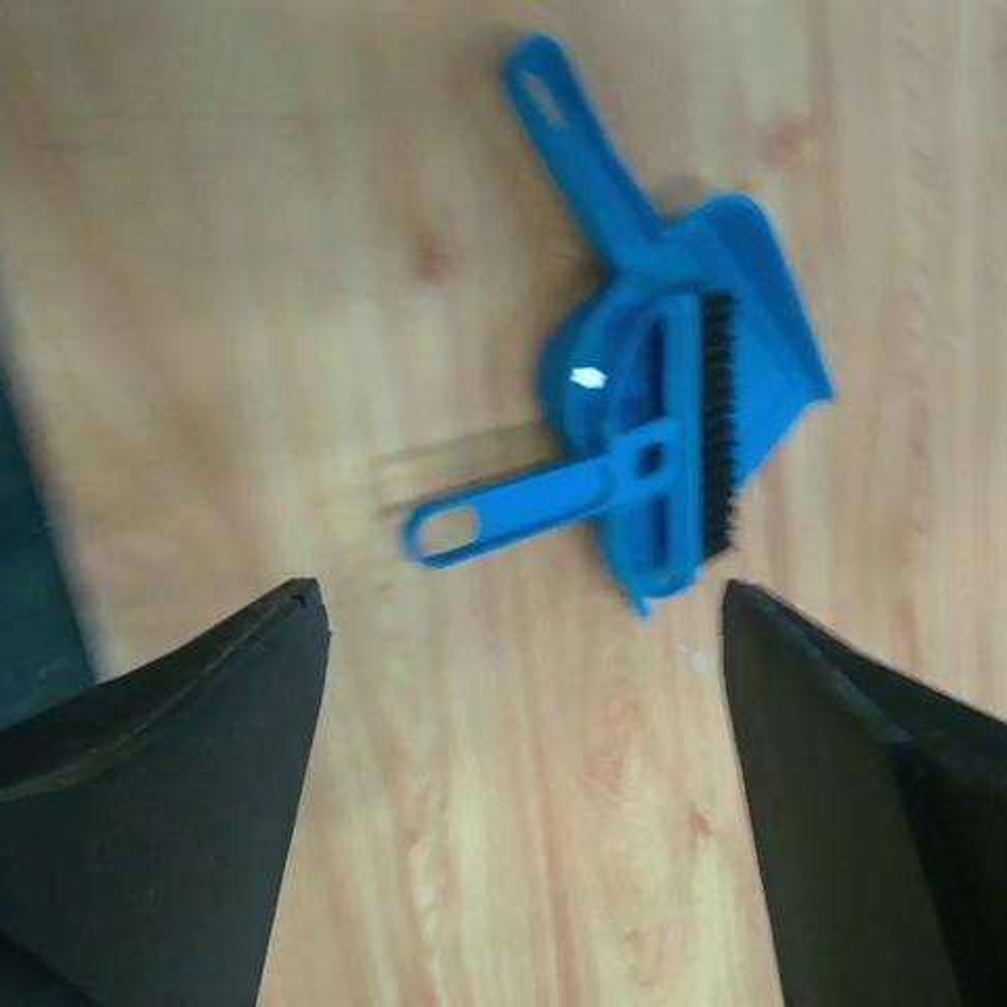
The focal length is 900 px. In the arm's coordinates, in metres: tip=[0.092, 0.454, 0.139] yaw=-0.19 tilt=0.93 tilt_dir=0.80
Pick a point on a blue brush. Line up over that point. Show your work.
Blue brush: at (684, 376)
Spot straight below the gripper: (244, 514)
Gap right in the picture ≈ 0.148 m
Gap up in the picture ≈ 0.036 m
Picture right, in the arm's axes = (cos(yaw), sin(yaw)) = (cos(-0.19), sin(-0.19)) = (0.982, -0.189)
Picture up, in the arm's axes = (-sin(yaw), cos(yaw)) = (0.189, 0.982)
Move = gap right * picture right + gap up * picture up = 0.148 * (0.982, -0.189) + 0.036 * (0.189, 0.982) = (0.152, 0.007) m
New position = tip + move = (0.092, 0.454) + (0.152, 0.007) = (0.244, 0.461) m
Distance to move = sqrt(0.152^2 + 0.007^2) = 0.152 m
Lined up before moving (within 0.02 m)? 0.152 >= 0.02, so no
